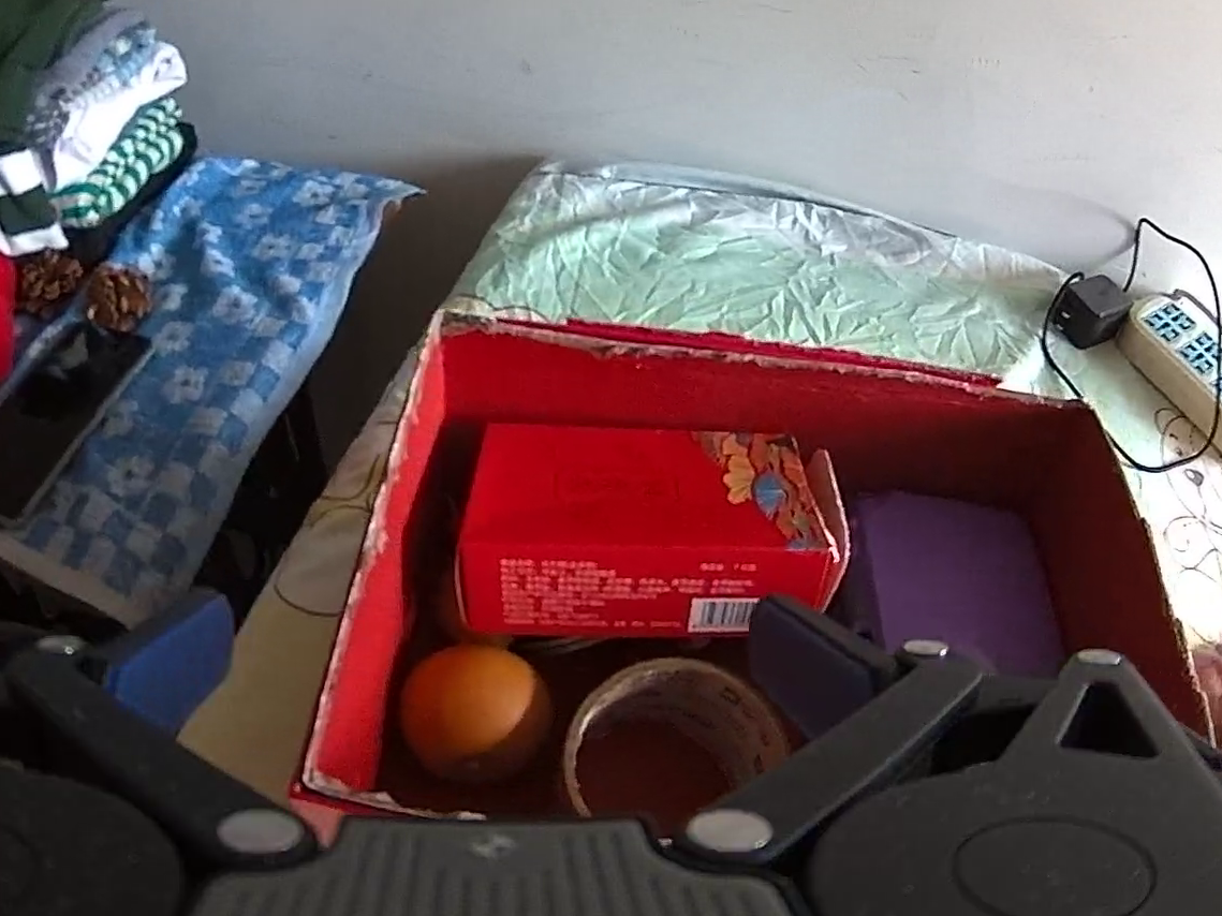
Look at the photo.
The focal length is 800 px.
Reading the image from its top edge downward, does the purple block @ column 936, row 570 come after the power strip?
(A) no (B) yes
B
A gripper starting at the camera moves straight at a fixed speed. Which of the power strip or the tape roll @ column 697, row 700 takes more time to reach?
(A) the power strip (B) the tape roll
A
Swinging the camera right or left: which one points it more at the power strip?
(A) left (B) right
B
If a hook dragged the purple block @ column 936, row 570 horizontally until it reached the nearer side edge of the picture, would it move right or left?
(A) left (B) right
B
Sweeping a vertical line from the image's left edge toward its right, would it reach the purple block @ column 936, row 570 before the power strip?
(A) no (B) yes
B
